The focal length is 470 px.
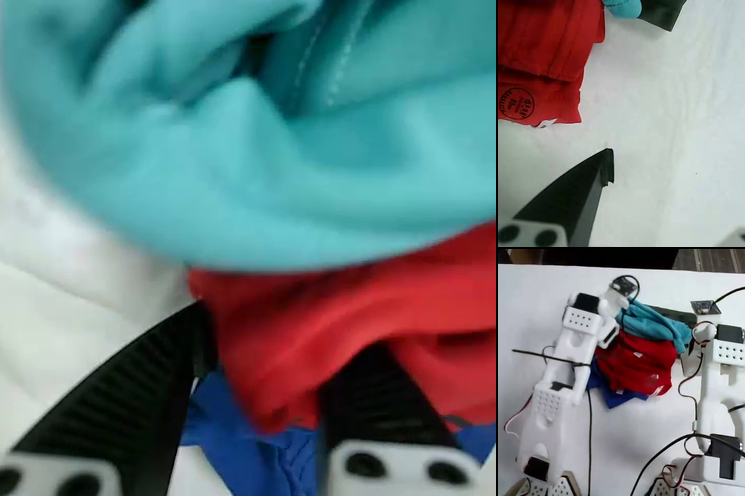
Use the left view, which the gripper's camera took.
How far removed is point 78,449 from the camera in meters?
0.081

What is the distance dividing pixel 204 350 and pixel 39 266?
0.285 ft

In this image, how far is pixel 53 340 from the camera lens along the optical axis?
0.184m

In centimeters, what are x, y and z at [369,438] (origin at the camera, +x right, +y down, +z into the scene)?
(2.1, 3.4, 8.6)

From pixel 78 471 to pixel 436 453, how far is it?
5.8cm

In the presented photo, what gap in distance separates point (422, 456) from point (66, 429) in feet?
0.201

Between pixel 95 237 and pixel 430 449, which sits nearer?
pixel 430 449

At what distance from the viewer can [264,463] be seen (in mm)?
185

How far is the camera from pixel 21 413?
7.72 inches

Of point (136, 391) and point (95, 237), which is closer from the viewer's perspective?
point (136, 391)

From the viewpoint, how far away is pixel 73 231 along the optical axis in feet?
0.555

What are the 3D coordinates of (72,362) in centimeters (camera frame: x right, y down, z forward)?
(-7.0, 4.6, 18.8)

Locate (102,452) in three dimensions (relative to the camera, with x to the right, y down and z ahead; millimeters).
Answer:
(-25, 35, 81)

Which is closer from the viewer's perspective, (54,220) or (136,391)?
(136,391)

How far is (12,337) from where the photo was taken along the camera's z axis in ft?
0.606

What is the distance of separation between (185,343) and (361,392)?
0.138ft

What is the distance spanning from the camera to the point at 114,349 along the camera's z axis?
0.607ft

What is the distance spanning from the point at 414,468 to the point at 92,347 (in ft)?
0.454

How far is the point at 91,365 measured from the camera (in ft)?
0.616

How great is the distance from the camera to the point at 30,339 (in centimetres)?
18.5
